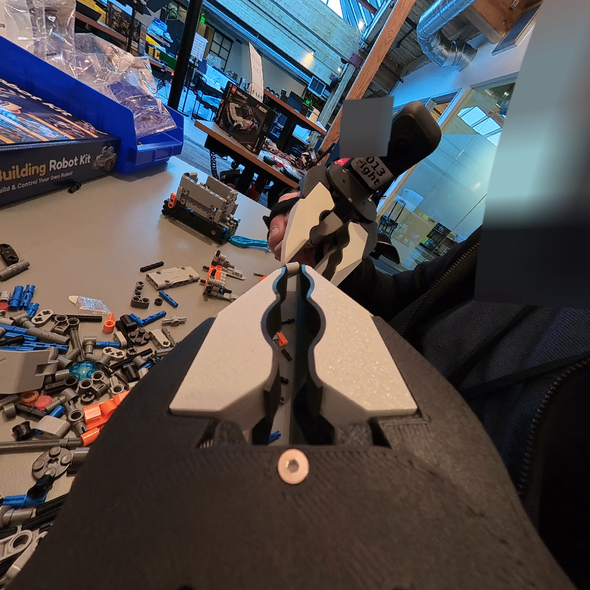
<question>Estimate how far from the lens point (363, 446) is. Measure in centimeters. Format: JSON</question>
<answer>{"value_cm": 5.2}</answer>
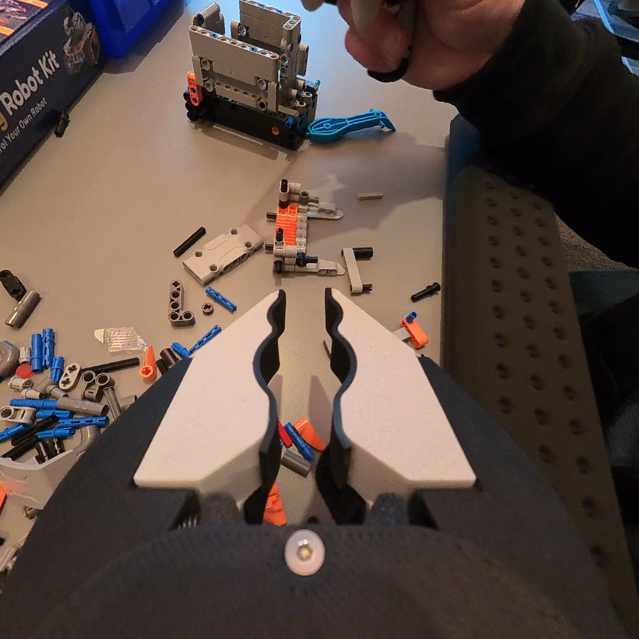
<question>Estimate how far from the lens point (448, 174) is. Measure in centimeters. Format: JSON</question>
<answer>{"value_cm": 32.0}</answer>
